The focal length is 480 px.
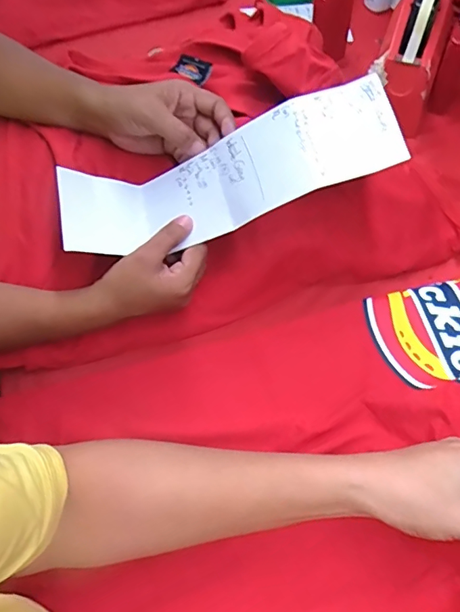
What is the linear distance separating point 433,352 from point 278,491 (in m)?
0.228

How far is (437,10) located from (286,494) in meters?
0.618

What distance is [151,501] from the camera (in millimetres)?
310

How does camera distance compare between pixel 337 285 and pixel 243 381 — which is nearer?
pixel 243 381

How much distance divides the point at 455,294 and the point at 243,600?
0.332 m

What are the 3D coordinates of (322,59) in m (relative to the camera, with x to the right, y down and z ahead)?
(0.084, -0.226, 0.437)

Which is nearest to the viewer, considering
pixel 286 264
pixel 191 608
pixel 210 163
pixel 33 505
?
pixel 33 505

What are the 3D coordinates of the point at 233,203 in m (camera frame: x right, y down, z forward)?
(0.003, -0.090, 0.419)

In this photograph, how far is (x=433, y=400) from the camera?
0.409 metres

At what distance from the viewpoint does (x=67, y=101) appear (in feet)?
1.556

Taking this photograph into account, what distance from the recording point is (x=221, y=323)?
0.493m

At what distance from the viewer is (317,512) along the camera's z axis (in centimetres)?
31.8

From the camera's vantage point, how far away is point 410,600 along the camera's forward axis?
0.354m

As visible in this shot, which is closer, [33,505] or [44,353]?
[33,505]

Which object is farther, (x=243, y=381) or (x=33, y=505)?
(x=243, y=381)

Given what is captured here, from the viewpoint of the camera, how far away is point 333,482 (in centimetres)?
30.9

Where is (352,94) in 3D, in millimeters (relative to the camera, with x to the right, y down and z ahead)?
(100, -171, 389)

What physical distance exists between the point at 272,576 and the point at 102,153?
402 mm

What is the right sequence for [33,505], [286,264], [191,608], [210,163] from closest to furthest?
[33,505] → [191,608] → [210,163] → [286,264]

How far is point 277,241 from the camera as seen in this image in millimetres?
468

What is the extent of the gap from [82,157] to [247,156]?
16.7 cm

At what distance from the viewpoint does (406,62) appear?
1.841 ft

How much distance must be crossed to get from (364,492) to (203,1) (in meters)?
0.802
